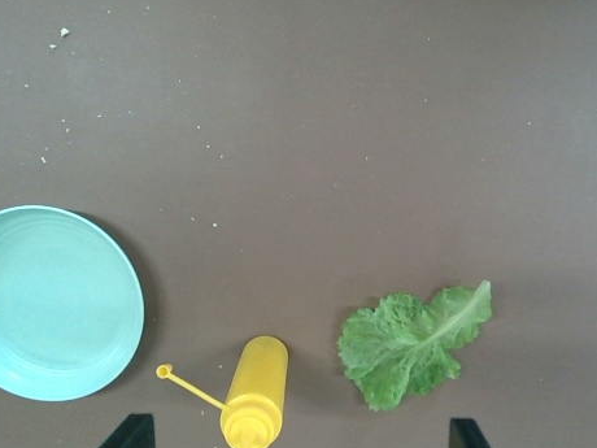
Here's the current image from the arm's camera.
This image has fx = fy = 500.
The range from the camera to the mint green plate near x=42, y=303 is 511 mm.
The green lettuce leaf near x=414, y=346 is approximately 106 mm in width.
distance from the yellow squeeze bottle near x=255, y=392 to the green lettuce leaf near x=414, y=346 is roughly 181 mm
